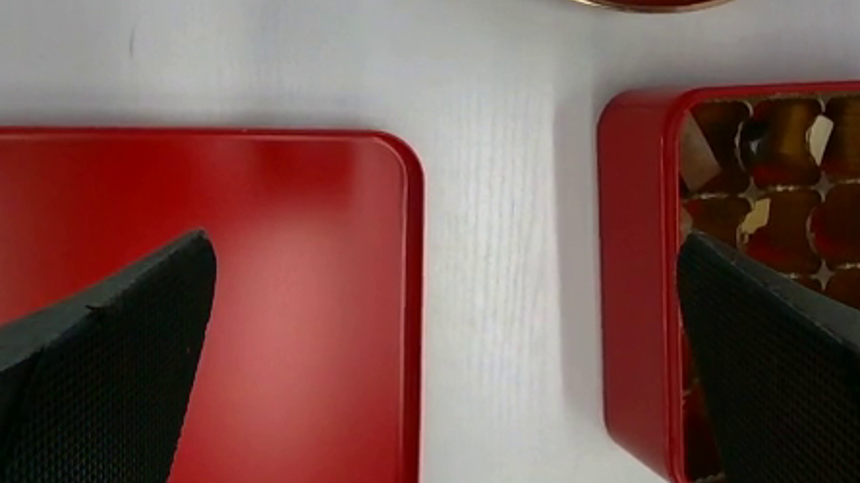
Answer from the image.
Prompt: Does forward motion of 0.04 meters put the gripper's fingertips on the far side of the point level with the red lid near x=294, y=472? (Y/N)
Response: Y

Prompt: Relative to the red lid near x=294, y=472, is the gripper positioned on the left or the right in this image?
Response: right

